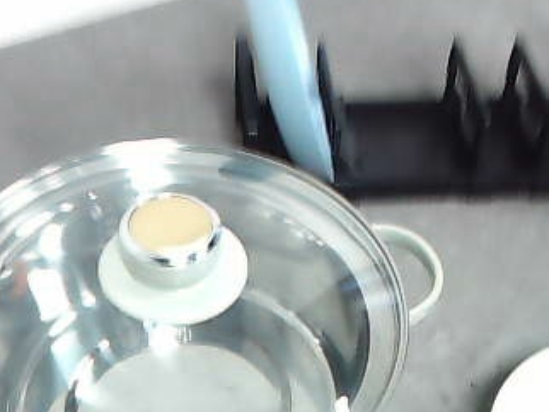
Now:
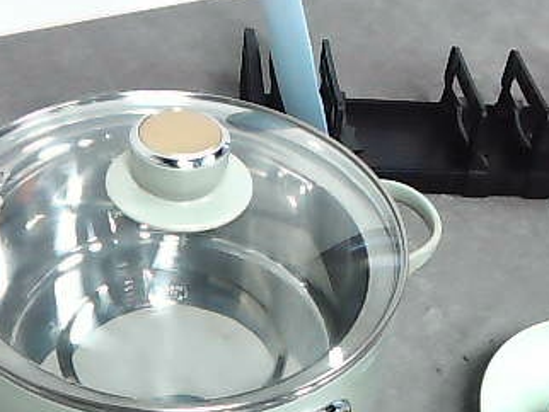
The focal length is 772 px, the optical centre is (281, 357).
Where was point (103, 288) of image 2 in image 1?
[103, 344]
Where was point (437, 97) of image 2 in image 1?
[438, 94]
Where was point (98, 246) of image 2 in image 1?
[92, 300]
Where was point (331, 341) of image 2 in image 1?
[336, 390]
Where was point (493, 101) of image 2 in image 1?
[497, 96]
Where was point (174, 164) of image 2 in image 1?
[166, 263]
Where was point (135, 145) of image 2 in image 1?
[125, 241]
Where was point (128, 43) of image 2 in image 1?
[119, 49]
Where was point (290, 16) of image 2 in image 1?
[281, 47]
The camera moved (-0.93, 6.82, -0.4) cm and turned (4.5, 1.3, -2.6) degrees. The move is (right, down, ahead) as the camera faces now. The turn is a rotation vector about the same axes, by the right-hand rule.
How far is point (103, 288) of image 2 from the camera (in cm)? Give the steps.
In image 1: (103, 344)
Lens distortion: small
Corrected for the turn = (103, 344) rotated by (-4.5, -1.3, 2.6) degrees = (84, 396)
Disparity in y = 396 - 288 = 108 px
Pixels from centre = 396 - 357 = 39 px
Depth = (focal length * move down - pixels from centre * move ahead) / disparity = (772 * 6.82 - 39 * (-0.4)) / 108 = (5265.04 - (-15.6)) / 108 = 5280.64 / 108 = 48.9 cm
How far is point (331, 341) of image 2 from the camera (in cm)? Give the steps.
In image 1: (336, 390)
Lens distortion: small
Corrected for the turn = (336, 390) rotated by (-4.5, -1.3, 2.6) degrees = (316, 453)
Disparity in y = 453 - 341 = 112 px
Pixels from centre = 453 - 357 = 96 px
Depth = (focal length * move down - pixels from centre * move ahead) / disparity = (772 * 6.82 - 96 * (-0.4)) / 112 = (5265.04 - (-38.4)) / 112 = 5303.44 / 112 = 47.4 cm
